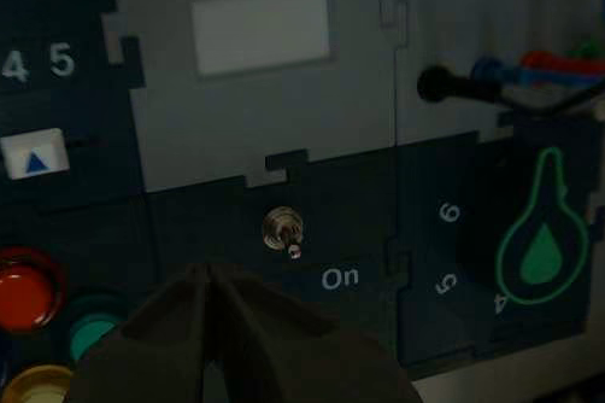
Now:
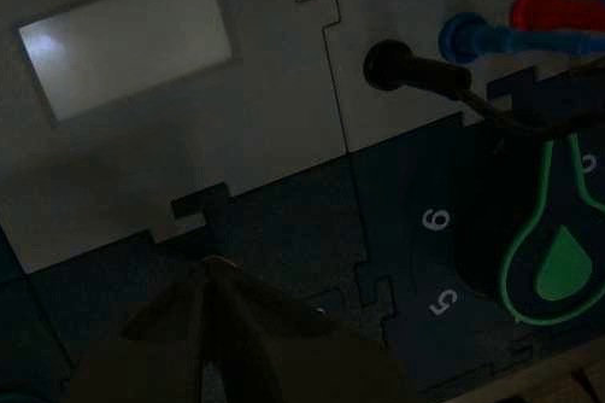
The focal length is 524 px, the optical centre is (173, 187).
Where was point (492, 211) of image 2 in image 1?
[493, 209]
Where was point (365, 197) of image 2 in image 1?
[402, 183]
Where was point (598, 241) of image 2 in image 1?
[567, 242]
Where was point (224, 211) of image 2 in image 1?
[301, 173]
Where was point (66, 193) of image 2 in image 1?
[193, 133]
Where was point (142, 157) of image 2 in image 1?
[253, 116]
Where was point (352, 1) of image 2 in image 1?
[417, 33]
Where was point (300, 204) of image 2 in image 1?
[356, 178]
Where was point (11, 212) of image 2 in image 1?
[149, 139]
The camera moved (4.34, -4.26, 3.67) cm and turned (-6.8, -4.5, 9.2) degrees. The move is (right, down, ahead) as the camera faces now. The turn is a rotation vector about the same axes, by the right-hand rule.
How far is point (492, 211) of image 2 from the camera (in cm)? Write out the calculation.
In image 1: (493, 209)
Lens distortion: small
Corrected for the turn = (493, 209) rotated by (6.8, 4.5, -9.2) degrees = (550, 88)
Disparity in y = 88 - 211 = -123 px
Pixels from centre = 88 - 187 = -99 px
Depth = (focal length × move down - pixels from centre × move ahead) / disparity = (524 × (-4.26) - (-99) × 3.67) / (-123) = (-2232.24 - (-363.33)) / (-123) = -1868.91 / (-123) = 15.2 cm
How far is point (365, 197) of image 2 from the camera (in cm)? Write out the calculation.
In image 1: (402, 183)
Lens distortion: small
Corrected for the turn = (402, 183) rotated by (6.8, 4.5, -9.2) degrees = (447, 77)
Disparity in y = 77 - 197 = -120 px
Pixels from centre = 77 - 187 = -110 px
Depth = (focal length × move down - pixels from centre × move ahead) / disparity = (524 × (-4.26) - (-110) × 3.67) / (-120) = (-2232.24 - (-403.7)) / (-120) = -1828.54 / (-120) = 15.2 cm
